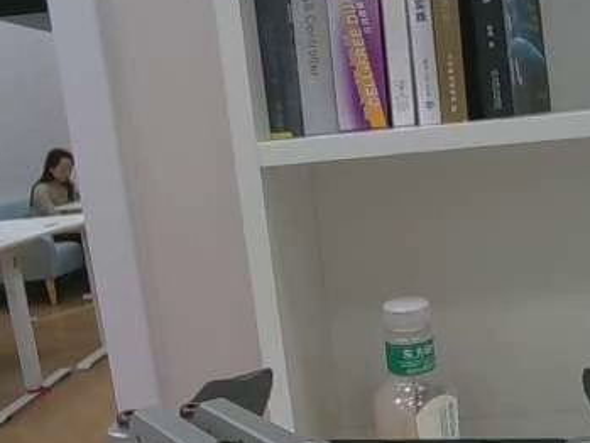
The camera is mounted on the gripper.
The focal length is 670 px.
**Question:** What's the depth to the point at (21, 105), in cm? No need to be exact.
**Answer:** The point at (21, 105) appears at a camera distance of 537 cm.

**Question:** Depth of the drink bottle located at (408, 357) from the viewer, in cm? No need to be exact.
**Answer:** The range from the camera to the drink bottle located at (408, 357) is 52 cm.

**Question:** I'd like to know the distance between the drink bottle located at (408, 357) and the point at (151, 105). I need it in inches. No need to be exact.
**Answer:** The distance of the drink bottle located at (408, 357) from the point at (151, 105) is about 16 in.

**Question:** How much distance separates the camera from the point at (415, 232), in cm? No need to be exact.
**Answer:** The distance from the camera to the point at (415, 232) is 72 cm.

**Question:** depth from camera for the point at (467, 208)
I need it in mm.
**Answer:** The estimated depth of the point at (467, 208) from the camera is 706 mm.

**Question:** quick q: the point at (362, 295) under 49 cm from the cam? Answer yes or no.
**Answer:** No.

